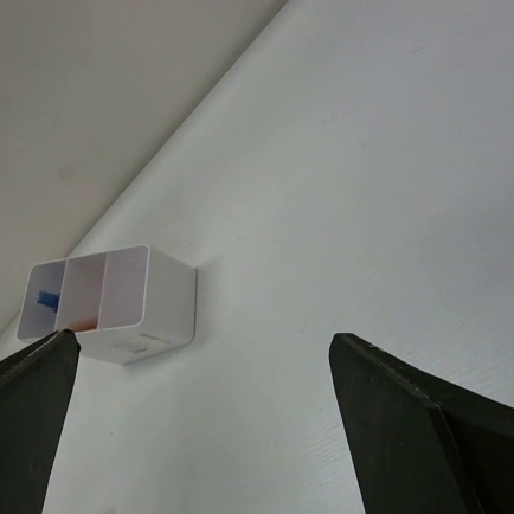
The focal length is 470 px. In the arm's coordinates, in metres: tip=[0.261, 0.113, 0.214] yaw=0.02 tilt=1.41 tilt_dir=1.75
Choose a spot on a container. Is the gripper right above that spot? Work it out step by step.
Container: at (152, 299)
Where the gripper would land: (465, 428)
Offset right in the image ≈ -0.243 m
Offset up in the image ≈ 0.153 m
Image right, in the arm's axes = (cos(yaw), sin(yaw)) = (cos(0.02), sin(0.02)) = (1.000, 0.020)
Image up, in the arm's axes = (-sin(yaw), cos(yaw)) = (-0.020, 1.000)
Move = offset right × image right + offset up × image up = -0.243 × (1.000, 0.020) + 0.153 × (-0.020, 1.000) = (-0.246, 0.148) m
Goal = tip + move = (0.261, 0.113) + (-0.246, 0.148) = (0.015, 0.261) m
Distance to move = √((-0.246)² + 0.148²) = 0.287 m
Lined up (within 0.02 m)? 0.287 ≥ 0.02, so no
